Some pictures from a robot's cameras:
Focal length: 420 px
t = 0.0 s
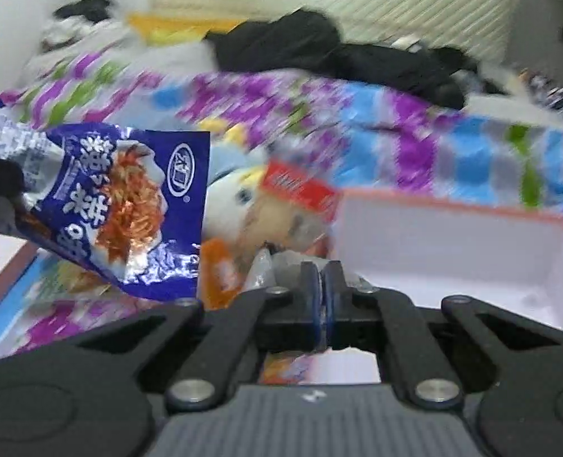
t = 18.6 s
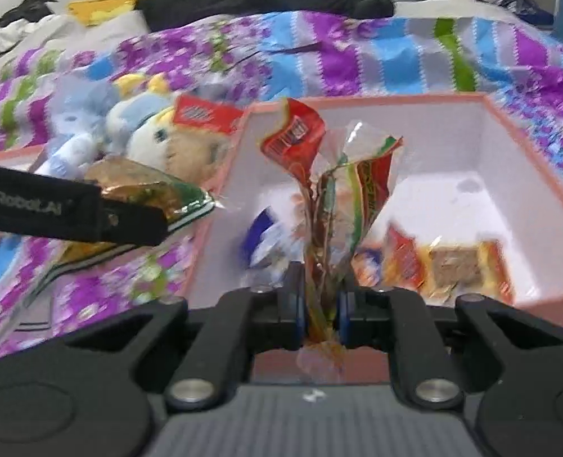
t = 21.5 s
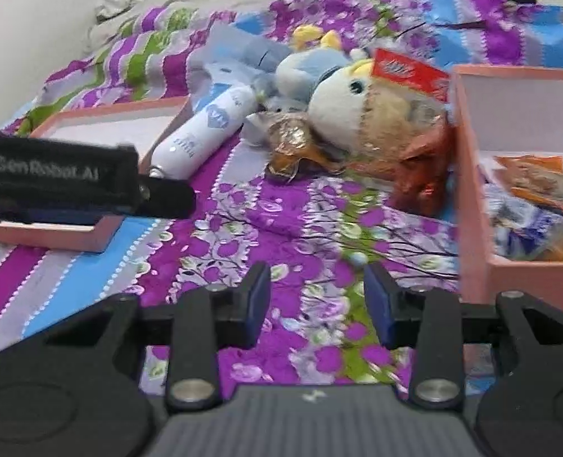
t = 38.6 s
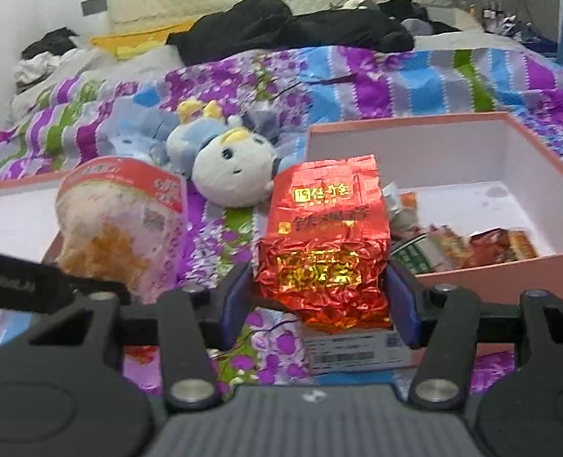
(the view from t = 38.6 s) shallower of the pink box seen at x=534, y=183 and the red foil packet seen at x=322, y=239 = the red foil packet
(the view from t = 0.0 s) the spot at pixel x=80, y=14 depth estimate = 172.8 centimeters
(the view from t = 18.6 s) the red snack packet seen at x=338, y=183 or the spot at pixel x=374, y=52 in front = the red snack packet seen at x=338, y=183
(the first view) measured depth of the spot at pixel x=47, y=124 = 81.2 centimeters
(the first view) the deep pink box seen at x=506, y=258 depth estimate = 50.4 centimeters
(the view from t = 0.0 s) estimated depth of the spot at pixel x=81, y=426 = 4.9 centimeters
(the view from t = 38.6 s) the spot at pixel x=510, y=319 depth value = 8.3 centimeters
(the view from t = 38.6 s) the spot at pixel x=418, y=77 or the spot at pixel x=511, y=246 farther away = the spot at pixel x=418, y=77
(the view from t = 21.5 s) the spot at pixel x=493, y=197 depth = 36.8 centimeters
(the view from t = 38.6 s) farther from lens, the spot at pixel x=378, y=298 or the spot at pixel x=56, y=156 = the spot at pixel x=56, y=156
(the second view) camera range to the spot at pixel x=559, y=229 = 30.9 centimeters
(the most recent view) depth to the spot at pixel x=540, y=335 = 6.7 centimeters
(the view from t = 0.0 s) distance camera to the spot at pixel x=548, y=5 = 157.7 centimeters
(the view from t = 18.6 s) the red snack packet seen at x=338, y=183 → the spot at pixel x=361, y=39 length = 73.2 centimeters
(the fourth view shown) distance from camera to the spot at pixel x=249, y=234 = 58.6 centimeters
